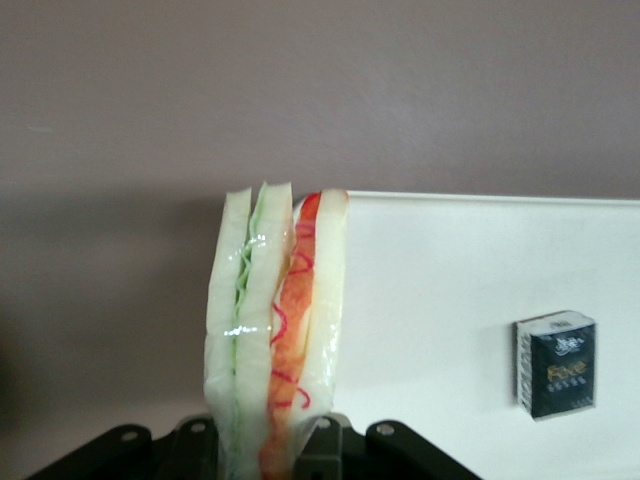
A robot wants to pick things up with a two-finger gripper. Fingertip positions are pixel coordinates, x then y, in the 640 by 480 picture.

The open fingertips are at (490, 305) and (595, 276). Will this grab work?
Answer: No

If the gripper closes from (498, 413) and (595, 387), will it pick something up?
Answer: Yes

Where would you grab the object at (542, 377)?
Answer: [[505, 351], [585, 309]]

